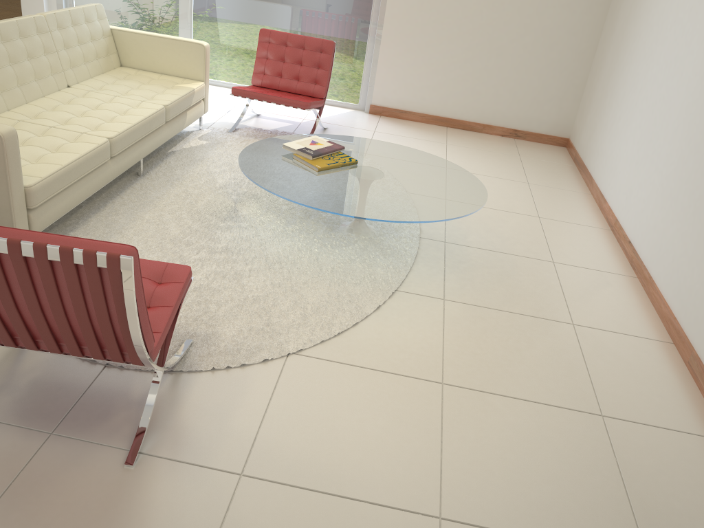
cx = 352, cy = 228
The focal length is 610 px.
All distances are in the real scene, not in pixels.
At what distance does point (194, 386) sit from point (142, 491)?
1.71ft

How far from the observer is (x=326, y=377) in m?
2.63

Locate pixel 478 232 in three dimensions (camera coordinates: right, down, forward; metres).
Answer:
(0.86, 0.03, 4.14)

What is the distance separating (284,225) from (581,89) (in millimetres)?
3694

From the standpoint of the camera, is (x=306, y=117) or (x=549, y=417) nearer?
(x=549, y=417)

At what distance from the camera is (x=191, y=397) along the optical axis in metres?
2.42

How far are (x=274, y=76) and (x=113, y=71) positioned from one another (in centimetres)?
136

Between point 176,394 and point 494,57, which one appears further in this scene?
point 494,57

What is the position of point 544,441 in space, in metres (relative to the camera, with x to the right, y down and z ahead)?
(0.78, 0.86, 2.46)

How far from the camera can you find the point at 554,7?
5.71 m

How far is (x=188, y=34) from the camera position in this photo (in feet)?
20.9

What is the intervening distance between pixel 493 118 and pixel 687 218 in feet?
10.1

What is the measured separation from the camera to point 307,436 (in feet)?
7.59

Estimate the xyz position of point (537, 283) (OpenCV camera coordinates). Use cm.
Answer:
(110, 33, 361)

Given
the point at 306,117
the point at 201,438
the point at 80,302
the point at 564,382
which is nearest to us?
the point at 80,302

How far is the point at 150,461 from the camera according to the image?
2.12 m

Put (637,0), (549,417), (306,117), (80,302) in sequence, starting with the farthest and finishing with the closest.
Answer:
(306,117)
(637,0)
(549,417)
(80,302)

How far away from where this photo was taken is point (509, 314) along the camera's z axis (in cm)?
327

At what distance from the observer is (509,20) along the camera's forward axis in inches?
229

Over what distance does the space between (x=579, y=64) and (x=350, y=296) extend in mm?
3984

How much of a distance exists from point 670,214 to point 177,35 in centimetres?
505

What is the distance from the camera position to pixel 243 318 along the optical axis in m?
2.91

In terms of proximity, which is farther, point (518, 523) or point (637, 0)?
point (637, 0)
